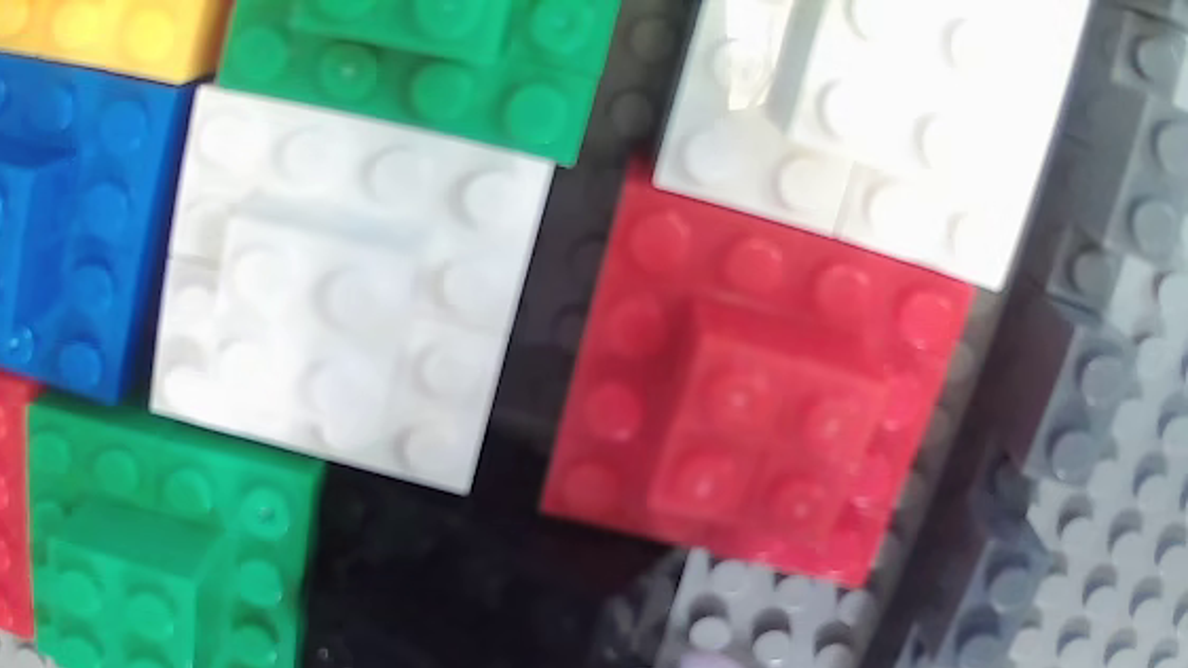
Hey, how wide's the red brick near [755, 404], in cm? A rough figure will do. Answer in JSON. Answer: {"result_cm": 3}
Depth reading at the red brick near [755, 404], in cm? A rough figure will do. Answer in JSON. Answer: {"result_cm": 9}
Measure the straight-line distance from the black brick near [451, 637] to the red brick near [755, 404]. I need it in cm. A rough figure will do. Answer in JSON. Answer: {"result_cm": 4}
